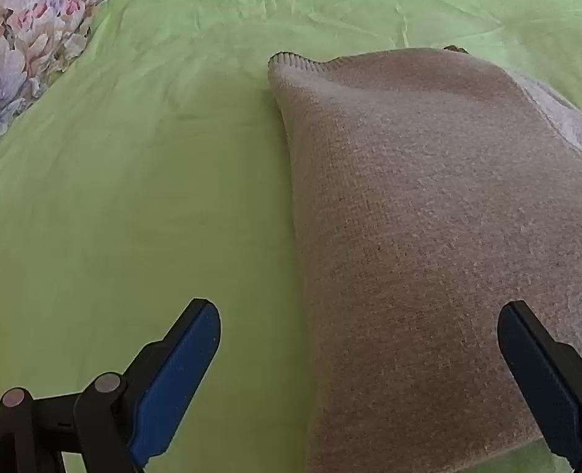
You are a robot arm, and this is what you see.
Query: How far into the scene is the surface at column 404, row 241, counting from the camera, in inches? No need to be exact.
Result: 6 in
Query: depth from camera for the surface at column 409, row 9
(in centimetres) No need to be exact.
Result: 40 cm
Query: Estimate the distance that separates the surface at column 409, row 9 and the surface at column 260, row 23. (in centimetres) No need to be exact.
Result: 19 cm
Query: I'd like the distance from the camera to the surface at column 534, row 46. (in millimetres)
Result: 326 mm
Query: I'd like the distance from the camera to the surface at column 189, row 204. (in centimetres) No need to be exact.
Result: 27 cm
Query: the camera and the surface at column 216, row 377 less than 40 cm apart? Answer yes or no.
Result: Yes
